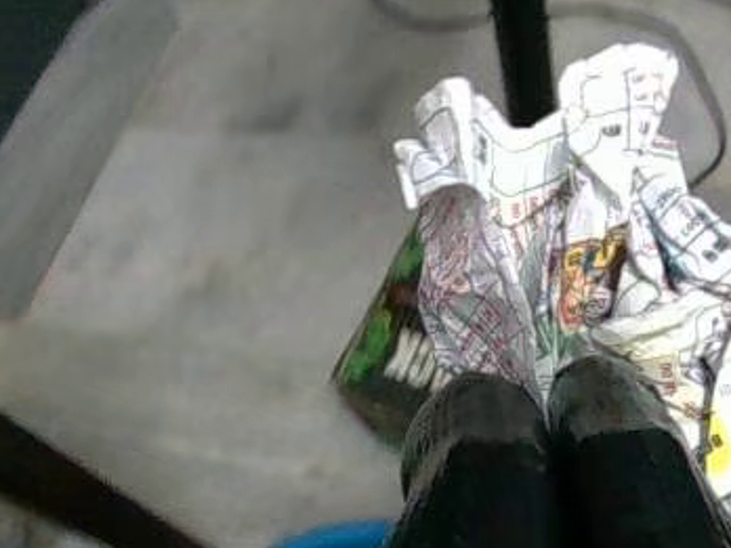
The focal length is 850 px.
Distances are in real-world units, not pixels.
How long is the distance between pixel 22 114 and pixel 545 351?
115.7 centimetres

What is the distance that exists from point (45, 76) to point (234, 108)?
281 mm

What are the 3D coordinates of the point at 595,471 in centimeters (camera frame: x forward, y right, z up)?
(6.8, 1.9, -1.6)

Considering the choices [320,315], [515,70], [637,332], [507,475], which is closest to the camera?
[507,475]

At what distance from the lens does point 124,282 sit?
3.175 feet

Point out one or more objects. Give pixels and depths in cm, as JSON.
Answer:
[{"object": "crumpled printed paper", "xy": [637, 301], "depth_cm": 11.1}]

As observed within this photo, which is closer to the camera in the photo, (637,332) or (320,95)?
(637,332)

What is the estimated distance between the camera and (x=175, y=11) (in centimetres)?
119.2

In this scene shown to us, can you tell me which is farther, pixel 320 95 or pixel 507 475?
pixel 320 95

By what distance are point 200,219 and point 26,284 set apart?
8.11 inches

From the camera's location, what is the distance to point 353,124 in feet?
3.308

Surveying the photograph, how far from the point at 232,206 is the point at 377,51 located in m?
0.264

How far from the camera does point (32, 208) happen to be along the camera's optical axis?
1059 millimetres

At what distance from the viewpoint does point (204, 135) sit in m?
1.055

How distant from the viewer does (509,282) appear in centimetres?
10.6

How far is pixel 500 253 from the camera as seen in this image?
110 mm

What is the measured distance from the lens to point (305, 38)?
3.629 feet

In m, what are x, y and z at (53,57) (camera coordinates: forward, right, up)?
(1.188, -0.399, 0.277)
